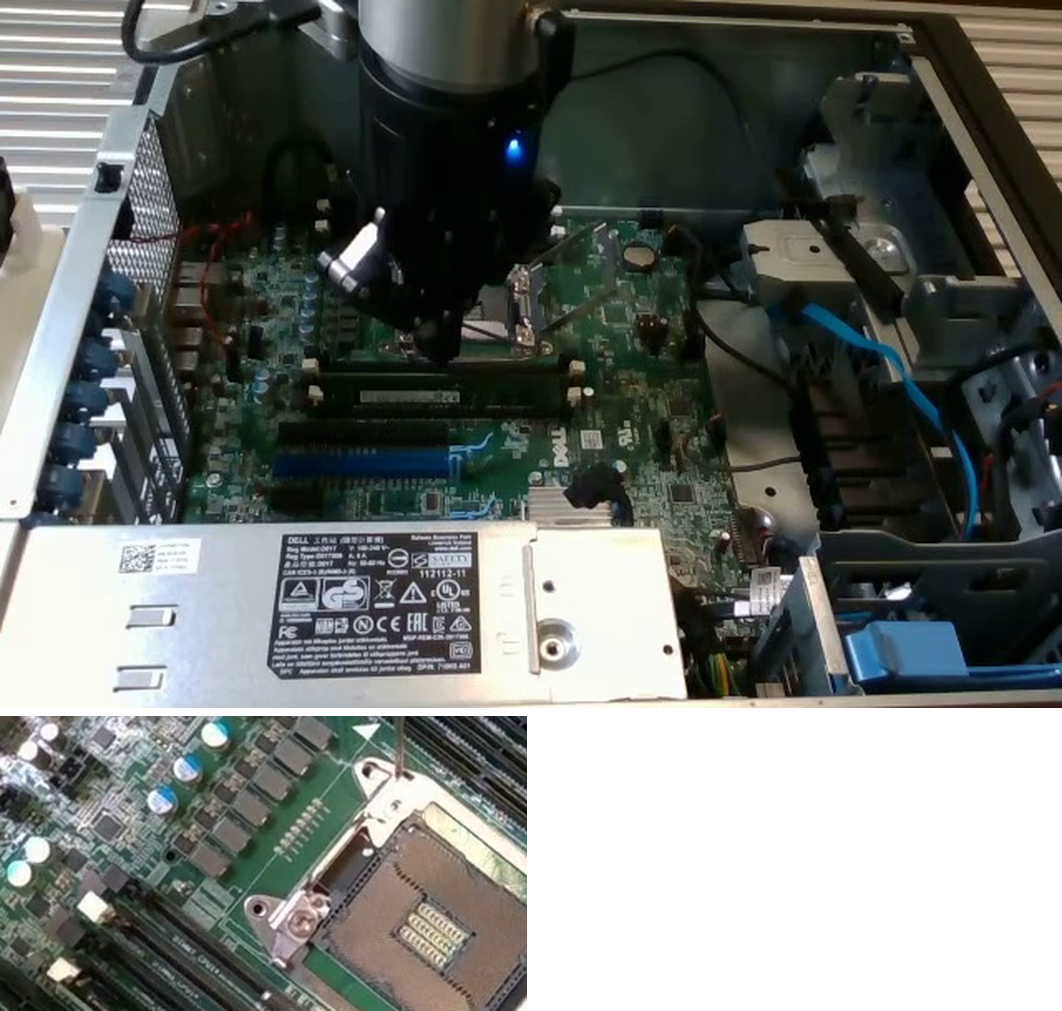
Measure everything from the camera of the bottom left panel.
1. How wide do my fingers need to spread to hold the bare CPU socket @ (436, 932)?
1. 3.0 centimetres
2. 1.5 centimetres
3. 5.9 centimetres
3
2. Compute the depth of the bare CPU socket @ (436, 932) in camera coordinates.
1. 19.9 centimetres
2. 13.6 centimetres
1
